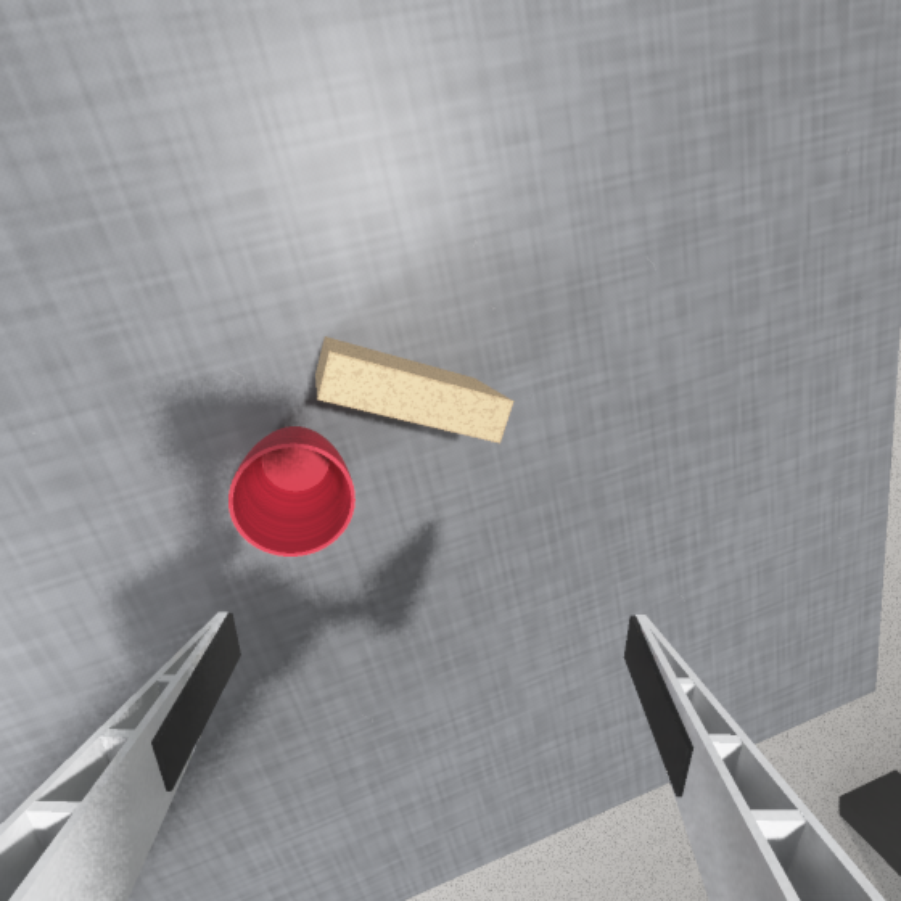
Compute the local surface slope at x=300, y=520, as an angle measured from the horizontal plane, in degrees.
82

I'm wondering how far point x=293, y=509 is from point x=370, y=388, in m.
0.09

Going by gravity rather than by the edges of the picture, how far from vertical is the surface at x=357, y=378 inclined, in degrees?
90

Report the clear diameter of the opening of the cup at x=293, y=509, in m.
0.05

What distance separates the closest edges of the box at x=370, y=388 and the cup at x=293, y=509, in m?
0.02

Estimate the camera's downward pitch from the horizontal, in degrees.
67

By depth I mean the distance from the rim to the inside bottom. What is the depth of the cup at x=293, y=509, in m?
0.05

